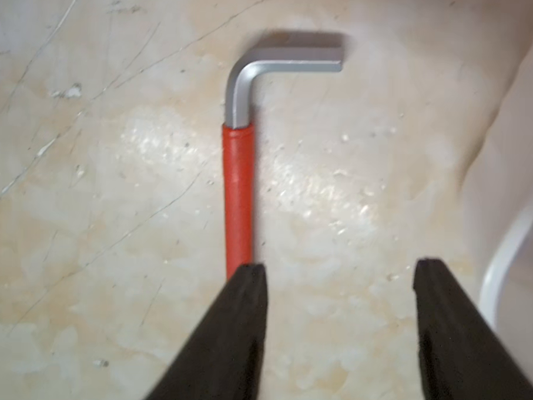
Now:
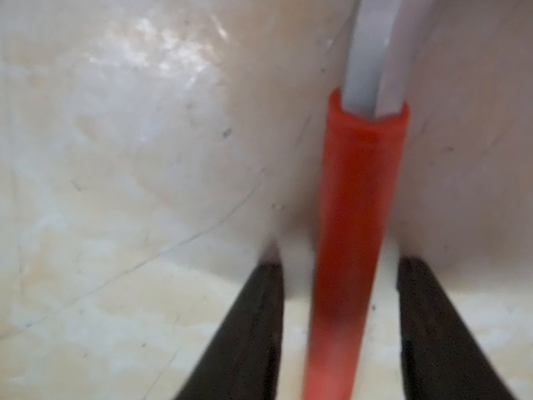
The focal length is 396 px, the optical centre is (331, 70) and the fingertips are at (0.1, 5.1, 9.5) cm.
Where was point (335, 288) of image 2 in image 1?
[232, 225]
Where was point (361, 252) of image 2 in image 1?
[241, 199]
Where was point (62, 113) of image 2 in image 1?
[120, 139]
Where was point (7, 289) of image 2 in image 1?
[80, 240]
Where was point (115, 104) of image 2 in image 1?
[142, 134]
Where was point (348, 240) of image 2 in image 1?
[234, 187]
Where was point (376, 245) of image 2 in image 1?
[248, 195]
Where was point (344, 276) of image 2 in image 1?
[235, 216]
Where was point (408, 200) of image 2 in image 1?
[268, 175]
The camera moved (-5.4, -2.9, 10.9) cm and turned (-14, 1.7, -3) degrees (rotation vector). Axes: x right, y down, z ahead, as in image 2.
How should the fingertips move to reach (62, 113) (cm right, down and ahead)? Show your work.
Same point in image 1: (120, 139)
Lens distortion: small, but non-square pixels can throw off triangulation
Depth by eye ≈ 7.8 cm
Right of the camera = (x − centre x) × depth / focal length = (62 − 331) × 7.8 / 396 = -5.3 cm
Down from the camera = (y − centre y) × depth / focal length = (113 − 70) × 7.8 / 396 = 0.8 cm
Offset = (right, down, depth) − fingertips = (-5.3, 0.8, 7.8) − (0.1, 5.1, 9.5) = (-5.4, -4.3, -1.7) cm
Between the fingers? no
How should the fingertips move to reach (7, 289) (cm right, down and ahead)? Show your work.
Same point in image 1: (80, 240)
Lens distortion: small
With the camera's turn undone = (80, 240) rotated by (14, -1.7, 3) degrees = (75, 124)
Disparity in y = 124 − 289 = -165 px
Pixels from centre = 124 − 70 = 54 px
Depth = (focal length × move down − pixels from centre × move ahead) / disparity = (396 × (-2.9) − 54 × 10.9) / (-165) = (-1148.4 − 588.6) / (-165) = -1737 / (-165) = 10.5 cm
Right of the camera ≈ -8.6 cm
Down from the camera ≈ 5.4 cm
Offset = (right, down, depth) − fingertips = (-8.6, 5.4, 10.5) − (0.1, 5.1, 9.5) = (-8.7, 0.3, 1.0) cm
Between the fingers? no
